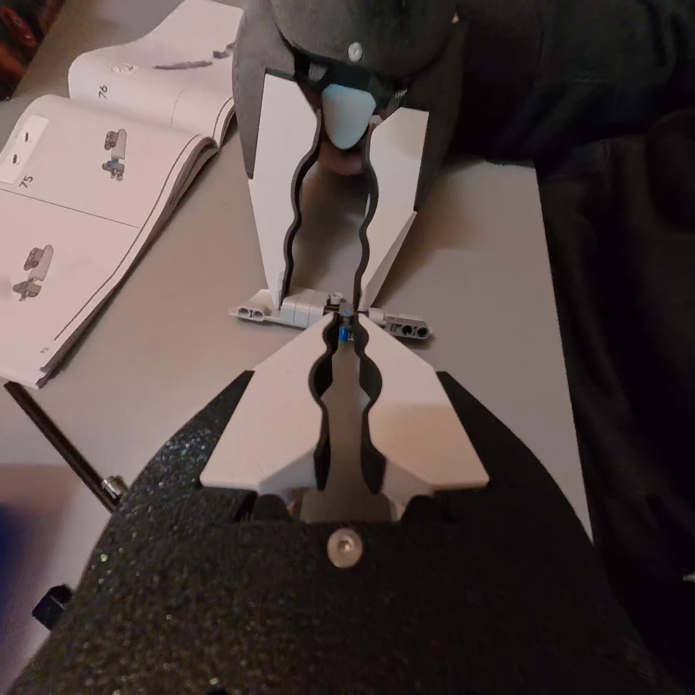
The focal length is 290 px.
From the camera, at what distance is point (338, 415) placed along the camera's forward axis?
0.508ft

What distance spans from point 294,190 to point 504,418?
15.9cm

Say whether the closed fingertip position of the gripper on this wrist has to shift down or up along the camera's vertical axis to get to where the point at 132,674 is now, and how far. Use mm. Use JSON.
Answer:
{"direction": "down", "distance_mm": 57}

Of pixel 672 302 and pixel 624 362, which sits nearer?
pixel 672 302

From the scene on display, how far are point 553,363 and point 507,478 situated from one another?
13.8 centimetres

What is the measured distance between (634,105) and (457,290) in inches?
7.45

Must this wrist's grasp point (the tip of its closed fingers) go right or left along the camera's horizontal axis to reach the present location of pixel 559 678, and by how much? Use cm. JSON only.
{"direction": "right", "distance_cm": 2.7}

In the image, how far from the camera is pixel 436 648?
1.57 inches

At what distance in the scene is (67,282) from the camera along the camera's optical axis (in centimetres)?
17.1

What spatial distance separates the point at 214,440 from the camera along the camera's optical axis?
2.89 inches

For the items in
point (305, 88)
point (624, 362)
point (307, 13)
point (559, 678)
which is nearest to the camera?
point (559, 678)

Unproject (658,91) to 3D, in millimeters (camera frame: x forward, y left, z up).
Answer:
(202, -216, 178)

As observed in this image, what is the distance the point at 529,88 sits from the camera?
0.194m

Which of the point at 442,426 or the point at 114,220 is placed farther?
the point at 114,220

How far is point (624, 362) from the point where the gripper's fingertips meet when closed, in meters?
0.179

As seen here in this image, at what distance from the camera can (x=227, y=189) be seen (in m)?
0.209

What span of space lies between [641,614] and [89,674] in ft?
0.914

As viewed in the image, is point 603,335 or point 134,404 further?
point 603,335

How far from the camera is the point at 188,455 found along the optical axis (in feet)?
0.229

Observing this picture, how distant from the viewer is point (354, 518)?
0.137 m

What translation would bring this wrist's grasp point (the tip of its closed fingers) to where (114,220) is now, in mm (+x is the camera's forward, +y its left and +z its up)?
(34, 149, 67)

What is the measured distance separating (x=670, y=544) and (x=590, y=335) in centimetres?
13.9

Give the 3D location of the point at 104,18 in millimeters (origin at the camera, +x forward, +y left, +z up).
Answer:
(278, 232, 314)

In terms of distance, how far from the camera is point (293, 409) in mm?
82

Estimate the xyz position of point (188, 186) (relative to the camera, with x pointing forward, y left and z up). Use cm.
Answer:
(20.5, 11.2, 11.3)

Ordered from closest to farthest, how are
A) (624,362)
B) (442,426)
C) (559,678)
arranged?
(559,678) → (442,426) → (624,362)

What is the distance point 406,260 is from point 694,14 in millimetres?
240
